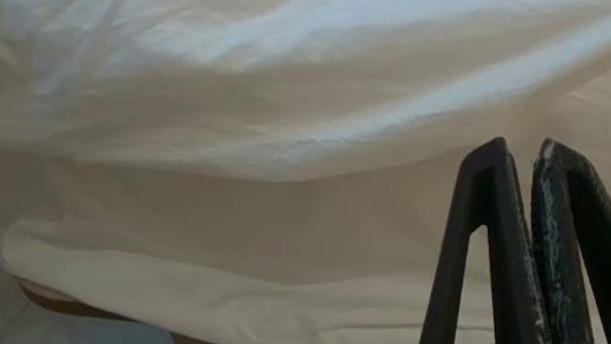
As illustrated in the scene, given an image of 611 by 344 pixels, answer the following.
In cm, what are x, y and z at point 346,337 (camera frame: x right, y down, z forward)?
(2.9, 11.7, 52.7)

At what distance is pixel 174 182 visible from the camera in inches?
20.50

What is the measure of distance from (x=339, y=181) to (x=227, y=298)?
0.490 ft

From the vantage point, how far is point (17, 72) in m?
0.446

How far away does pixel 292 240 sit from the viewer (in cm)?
51.7

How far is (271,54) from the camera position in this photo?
374 millimetres

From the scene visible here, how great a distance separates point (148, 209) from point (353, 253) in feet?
0.481

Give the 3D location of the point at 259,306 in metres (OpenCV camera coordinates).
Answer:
(-0.031, 0.097, 0.554)

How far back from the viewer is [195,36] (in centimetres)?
38.6

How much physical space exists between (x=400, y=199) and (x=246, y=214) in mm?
109

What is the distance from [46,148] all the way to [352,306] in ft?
0.708

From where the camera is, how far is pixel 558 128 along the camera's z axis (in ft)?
1.090

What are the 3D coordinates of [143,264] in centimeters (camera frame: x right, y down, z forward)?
(-11.6, 7.0, 59.0)

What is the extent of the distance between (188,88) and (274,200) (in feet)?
0.399

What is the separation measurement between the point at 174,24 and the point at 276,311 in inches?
9.35

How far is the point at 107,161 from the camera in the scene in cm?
46.1

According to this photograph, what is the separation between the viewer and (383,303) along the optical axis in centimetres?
52.1

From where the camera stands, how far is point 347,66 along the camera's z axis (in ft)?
1.199
